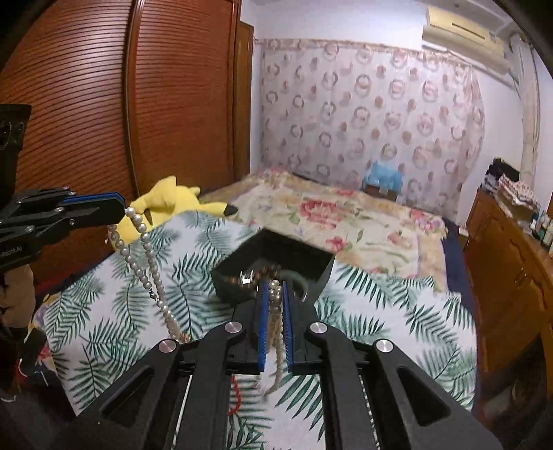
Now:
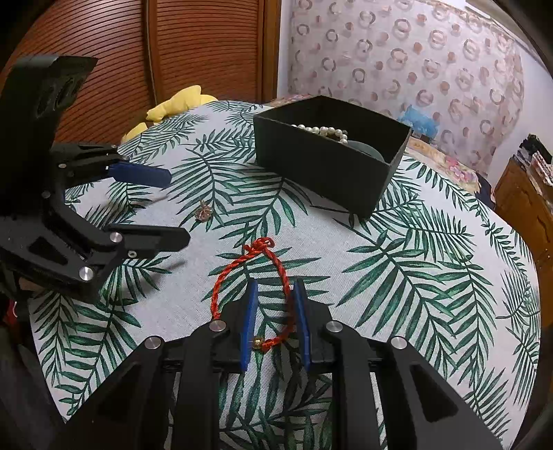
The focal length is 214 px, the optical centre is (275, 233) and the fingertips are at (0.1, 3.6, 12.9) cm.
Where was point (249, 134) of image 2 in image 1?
[212, 263]
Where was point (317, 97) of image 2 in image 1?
[259, 232]
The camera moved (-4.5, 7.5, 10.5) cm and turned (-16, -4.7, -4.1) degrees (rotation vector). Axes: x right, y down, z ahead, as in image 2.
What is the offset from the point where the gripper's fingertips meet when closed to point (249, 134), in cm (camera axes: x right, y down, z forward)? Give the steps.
Same point in image 1: (212, 263)
Lens distortion: too large to triangulate
Depth by eye: about 26.8 cm
Right of the camera: about -3.5 cm
Down from the camera: about -13.5 cm
Offset = (right, down, depth) - fingertips = (-3.5, -13.5, 26.8) - (0.1, 3.6, 12.9) = (-3.6, -17.1, 13.9) cm
Between the fingers? no
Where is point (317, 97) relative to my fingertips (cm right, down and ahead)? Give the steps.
Same point in image 1: (259, 232)
Lens distortion: too large to triangulate
Depth by eye: about 22.8 cm
Right of the camera: about 5.3 cm
Down from the camera: about -17.4 cm
Offset = (right, down, depth) - fingertips = (5.3, -17.4, 22.8) - (0.1, 3.6, 12.9) = (5.2, -21.0, 9.9) cm
Between the fingers? no
